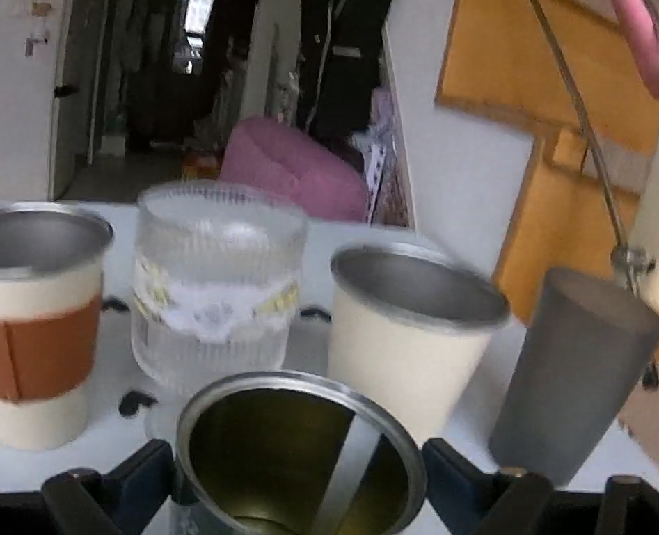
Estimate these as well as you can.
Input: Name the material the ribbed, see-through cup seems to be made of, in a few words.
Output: Clear glass or plastic
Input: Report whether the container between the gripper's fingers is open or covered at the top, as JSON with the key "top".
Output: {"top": "open"}
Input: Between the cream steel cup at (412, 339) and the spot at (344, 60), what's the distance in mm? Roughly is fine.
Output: 825
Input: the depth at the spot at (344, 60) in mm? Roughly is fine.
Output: 904
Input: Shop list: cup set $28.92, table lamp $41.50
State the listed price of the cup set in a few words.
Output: $28.92
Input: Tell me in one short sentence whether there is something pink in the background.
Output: Yes, a pink piece of furniture is visible in the background.
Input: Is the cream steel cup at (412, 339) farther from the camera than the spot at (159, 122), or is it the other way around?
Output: spot at (159, 122)
